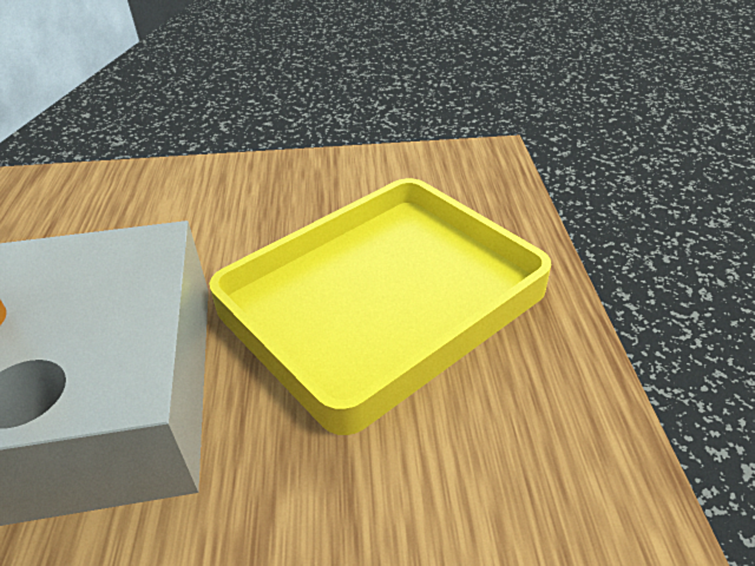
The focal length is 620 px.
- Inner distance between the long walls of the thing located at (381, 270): 88 millimetres
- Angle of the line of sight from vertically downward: 48°
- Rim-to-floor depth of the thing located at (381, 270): 12 millimetres
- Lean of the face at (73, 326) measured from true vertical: 90°
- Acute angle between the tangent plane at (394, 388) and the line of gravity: 1°
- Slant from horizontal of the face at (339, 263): 0°
